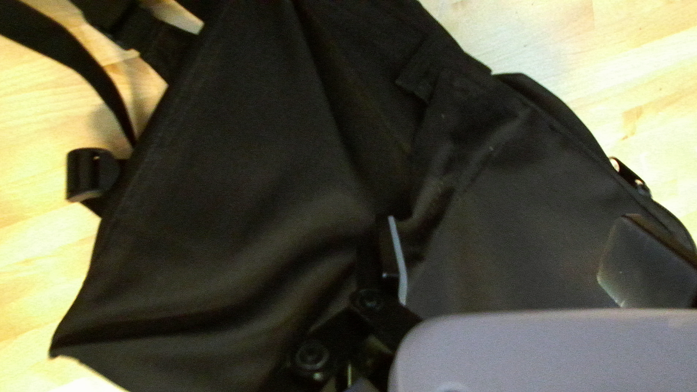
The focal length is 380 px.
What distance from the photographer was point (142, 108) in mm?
289

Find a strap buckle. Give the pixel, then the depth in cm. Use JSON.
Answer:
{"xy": [93, 175], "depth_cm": 26.7}

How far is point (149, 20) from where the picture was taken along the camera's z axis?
0.271 metres

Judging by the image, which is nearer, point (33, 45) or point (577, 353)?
point (577, 353)

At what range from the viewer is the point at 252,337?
29.8cm

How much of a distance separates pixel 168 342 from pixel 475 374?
10.85 inches

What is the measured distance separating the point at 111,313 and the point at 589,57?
1.519 ft

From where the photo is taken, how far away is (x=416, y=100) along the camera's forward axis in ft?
1.027

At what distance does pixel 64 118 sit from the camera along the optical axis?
0.916ft

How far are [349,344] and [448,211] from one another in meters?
0.240

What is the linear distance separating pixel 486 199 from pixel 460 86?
0.319 feet

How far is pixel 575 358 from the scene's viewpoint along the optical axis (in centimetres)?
7.1

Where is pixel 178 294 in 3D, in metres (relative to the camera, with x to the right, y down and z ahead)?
(-0.125, 0.068, 0.287)

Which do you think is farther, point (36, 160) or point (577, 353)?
point (36, 160)

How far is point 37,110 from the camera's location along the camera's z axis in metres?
0.275

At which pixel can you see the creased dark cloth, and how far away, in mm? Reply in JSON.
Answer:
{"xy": [246, 182], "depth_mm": 291}

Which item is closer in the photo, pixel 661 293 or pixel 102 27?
pixel 661 293

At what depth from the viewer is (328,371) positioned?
0.302 feet

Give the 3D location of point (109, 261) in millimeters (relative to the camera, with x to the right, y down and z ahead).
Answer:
(-172, 42, 277)
